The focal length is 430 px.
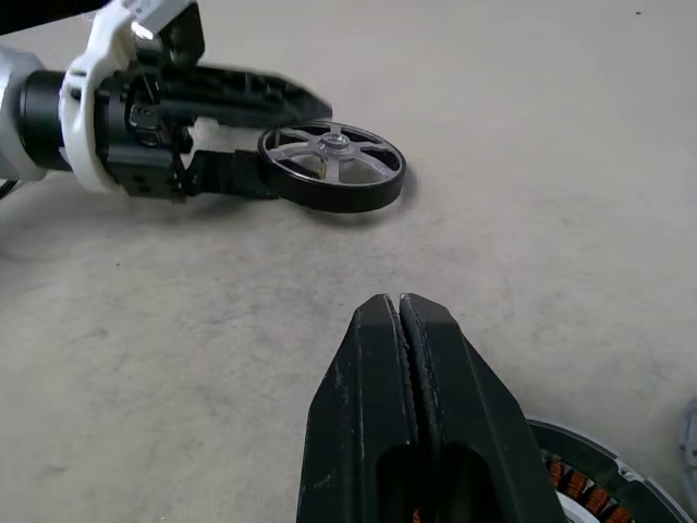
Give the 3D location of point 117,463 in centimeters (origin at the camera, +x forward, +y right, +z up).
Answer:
(14.7, -7.6, -6.9)

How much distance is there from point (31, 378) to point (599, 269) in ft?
0.780

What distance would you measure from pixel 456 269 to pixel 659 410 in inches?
3.44

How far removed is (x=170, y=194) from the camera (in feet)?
0.717

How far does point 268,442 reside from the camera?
5.86 inches

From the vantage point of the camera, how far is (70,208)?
9.15 inches

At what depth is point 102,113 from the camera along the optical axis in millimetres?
196

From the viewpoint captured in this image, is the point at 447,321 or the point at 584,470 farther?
the point at 584,470

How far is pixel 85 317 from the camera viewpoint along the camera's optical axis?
0.188 meters

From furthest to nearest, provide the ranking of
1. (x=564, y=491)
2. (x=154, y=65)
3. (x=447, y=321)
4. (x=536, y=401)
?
(x=154, y=65)
(x=536, y=401)
(x=564, y=491)
(x=447, y=321)

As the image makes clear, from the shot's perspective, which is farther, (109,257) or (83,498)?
(109,257)

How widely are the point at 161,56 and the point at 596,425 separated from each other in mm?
230

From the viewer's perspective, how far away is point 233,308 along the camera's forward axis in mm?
188

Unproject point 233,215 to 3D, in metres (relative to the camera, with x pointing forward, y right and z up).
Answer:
(0.227, -0.056, 0.024)

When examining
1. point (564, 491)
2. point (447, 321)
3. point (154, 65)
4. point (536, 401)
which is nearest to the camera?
point (447, 321)

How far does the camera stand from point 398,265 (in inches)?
7.79

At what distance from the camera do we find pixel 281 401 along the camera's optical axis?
0.520 feet

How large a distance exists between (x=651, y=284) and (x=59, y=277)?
0.858 feet

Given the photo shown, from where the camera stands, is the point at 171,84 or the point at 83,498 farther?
the point at 171,84

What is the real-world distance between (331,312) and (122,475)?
0.094 metres

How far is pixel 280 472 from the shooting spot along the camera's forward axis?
142mm

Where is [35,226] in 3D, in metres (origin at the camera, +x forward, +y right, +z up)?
(0.225, -0.159, 0.018)

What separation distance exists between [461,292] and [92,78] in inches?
7.38
